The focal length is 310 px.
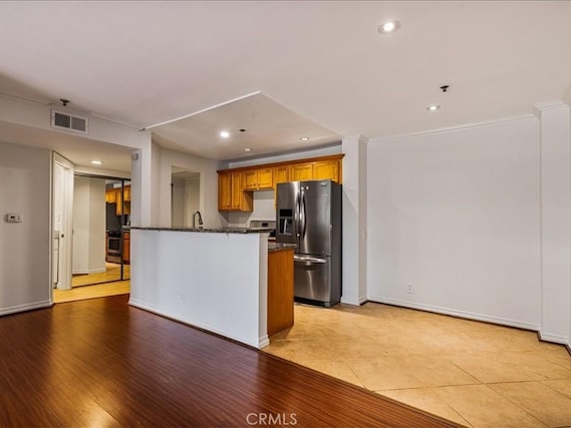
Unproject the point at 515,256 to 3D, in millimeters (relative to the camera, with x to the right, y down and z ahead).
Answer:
(2693, 494, 3682)

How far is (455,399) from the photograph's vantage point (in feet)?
7.13

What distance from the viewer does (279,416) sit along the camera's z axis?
1.95 meters

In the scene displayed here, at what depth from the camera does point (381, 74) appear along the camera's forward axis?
2.64m

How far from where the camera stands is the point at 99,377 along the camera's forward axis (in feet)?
7.70

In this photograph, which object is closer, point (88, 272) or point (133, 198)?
point (133, 198)

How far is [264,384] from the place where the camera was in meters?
2.31

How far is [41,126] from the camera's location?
3263mm

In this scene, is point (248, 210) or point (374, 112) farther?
point (248, 210)

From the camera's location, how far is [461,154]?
402 centimetres

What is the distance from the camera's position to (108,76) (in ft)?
8.76

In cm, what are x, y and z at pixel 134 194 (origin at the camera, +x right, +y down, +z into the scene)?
(-215, -27, 434)

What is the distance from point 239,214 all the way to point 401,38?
480 cm

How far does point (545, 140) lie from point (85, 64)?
176 inches

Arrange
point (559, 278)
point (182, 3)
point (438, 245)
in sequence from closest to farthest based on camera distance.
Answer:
point (182, 3) < point (559, 278) < point (438, 245)

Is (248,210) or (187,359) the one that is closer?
(187,359)

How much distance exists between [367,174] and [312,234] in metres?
1.26

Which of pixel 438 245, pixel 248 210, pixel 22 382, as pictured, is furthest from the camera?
pixel 248 210

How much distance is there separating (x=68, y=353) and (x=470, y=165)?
4.84m

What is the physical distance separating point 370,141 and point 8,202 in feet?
16.5

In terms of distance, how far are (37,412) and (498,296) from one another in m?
4.53

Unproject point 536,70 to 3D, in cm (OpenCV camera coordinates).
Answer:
(206, -118, 259)

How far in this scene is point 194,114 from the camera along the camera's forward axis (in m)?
3.60
